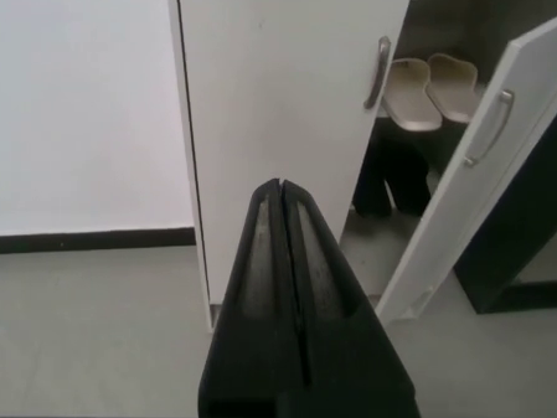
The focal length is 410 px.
Operator: Which is the far one, pixel 168,94 or pixel 509,19?
Robot: Pixel 168,94 is deeper.
Operator: Farther one, pixel 462,262 or pixel 352,127?
Robot: Pixel 462,262, it's more distant.
Operator: is pixel 532,391 closer than 0.4 m to the camera
Answer yes or no.
Robot: no
Operator: Please report the distance between the lens and pixel 50,256.
Robot: I'd say 1.010 m.
Operator: How far into the scene is pixel 196,259, counting from the camera?
Robot: Estimated at 1.043 m.
